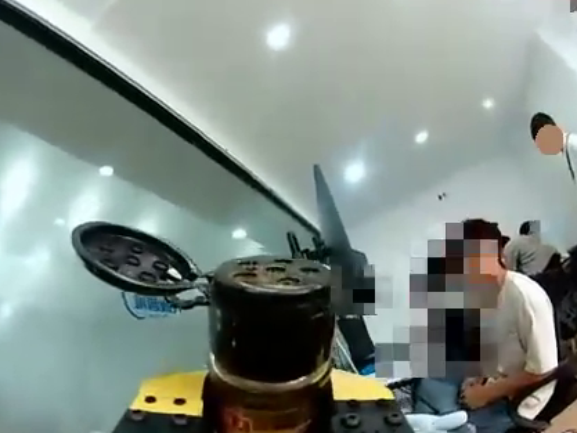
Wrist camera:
Along the viewing direction, how far away is the surface at column 235, row 78?
1.44 m

please estimate depth for the surface at column 302, row 163
2.26 m

Determine the additional camera distance of the surface at column 105, row 69 over the surface at column 328, row 406.
0.95 m

